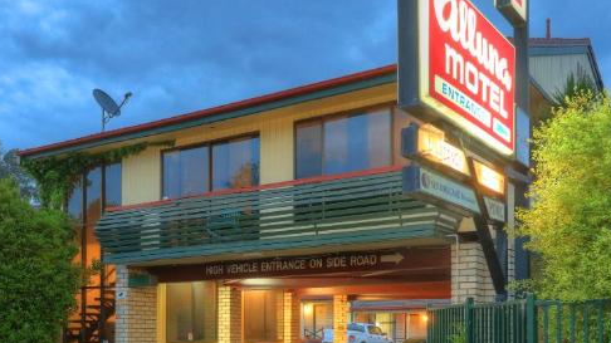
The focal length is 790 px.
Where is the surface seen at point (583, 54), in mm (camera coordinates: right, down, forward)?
(7036, -2923, 20770)

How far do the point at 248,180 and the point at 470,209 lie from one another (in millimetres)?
8381

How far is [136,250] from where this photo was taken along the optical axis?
1648 cm

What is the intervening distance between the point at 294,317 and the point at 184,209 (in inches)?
244

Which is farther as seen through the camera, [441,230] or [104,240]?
[104,240]

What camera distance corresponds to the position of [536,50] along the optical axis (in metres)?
18.3

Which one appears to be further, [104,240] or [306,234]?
[104,240]

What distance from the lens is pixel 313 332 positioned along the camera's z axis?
49.7 metres

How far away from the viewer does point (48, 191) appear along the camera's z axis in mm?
19355

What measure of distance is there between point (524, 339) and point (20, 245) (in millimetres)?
11736

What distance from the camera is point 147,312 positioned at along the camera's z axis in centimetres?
1731

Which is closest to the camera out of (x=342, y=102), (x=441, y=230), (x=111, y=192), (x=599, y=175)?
(x=599, y=175)

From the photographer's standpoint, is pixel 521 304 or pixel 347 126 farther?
pixel 347 126

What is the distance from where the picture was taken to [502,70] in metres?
9.33

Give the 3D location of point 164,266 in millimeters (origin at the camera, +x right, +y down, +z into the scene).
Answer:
(-3162, 2134, 17356)

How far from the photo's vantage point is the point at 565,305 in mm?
7134

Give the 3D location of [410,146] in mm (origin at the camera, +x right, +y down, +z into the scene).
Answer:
(967, -224, 7425)

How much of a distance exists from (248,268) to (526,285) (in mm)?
8193

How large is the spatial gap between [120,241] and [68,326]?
3667mm

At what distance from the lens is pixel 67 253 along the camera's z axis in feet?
56.3

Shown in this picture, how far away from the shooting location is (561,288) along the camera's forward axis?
7.33m

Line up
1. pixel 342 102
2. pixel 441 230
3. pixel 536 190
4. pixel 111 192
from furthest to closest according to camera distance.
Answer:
pixel 111 192, pixel 342 102, pixel 441 230, pixel 536 190

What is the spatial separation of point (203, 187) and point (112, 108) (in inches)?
230
